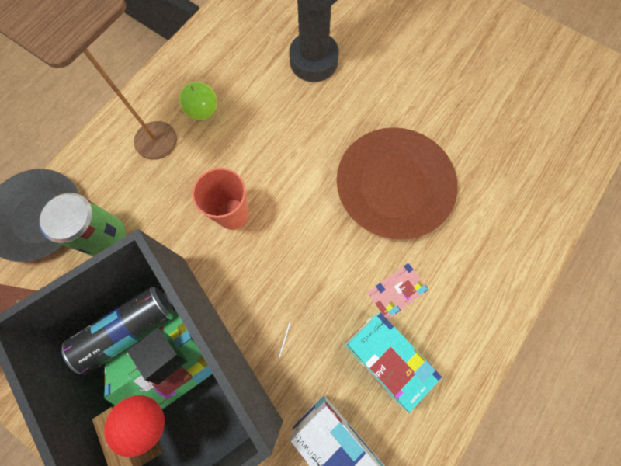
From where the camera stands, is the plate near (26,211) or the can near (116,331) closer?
Of the plate near (26,211) and the can near (116,331), the lower depth value goes to the can.
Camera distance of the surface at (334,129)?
From where the picture was taken, the surface at (334,129) is about 27.1 inches away.
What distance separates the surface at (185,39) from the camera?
The z-distance from the camera to the surface at (185,39) is 29.3 inches.
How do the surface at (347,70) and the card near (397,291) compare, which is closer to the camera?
From the camera's viewpoint, the closer of the surface at (347,70) and the card near (397,291) is the card near (397,291).
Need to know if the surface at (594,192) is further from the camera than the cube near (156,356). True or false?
True.
